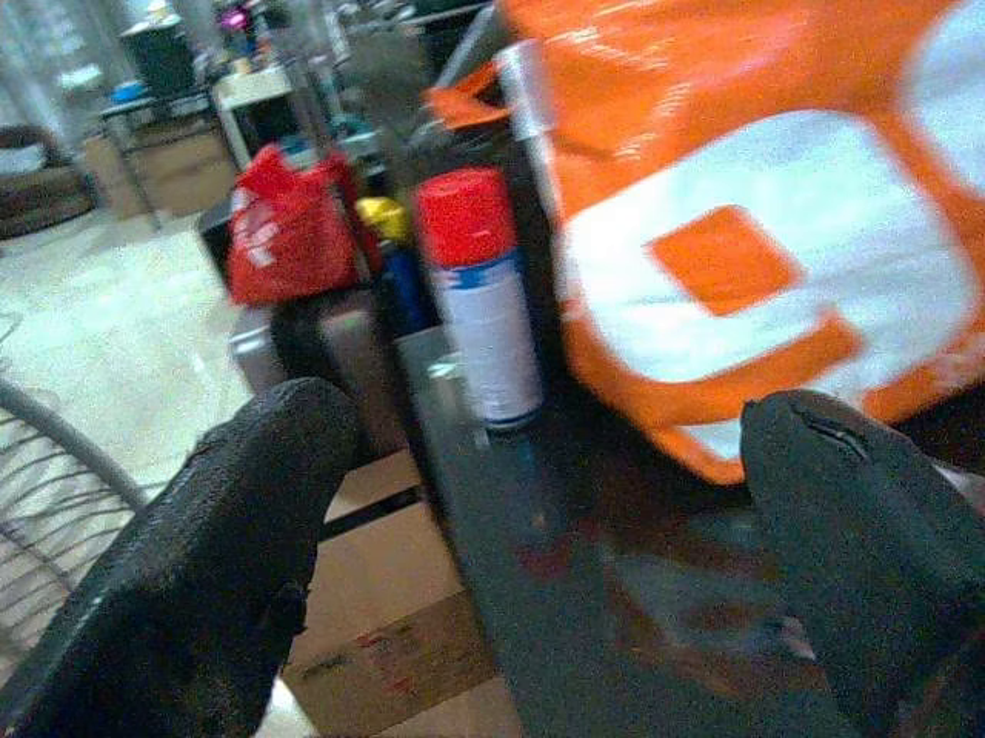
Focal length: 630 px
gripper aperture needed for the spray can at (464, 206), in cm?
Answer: My estimate is 5.4 cm.
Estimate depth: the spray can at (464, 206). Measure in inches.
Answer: It's about 14.4 in away.
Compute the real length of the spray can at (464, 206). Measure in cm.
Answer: My estimate is 18.4 cm.
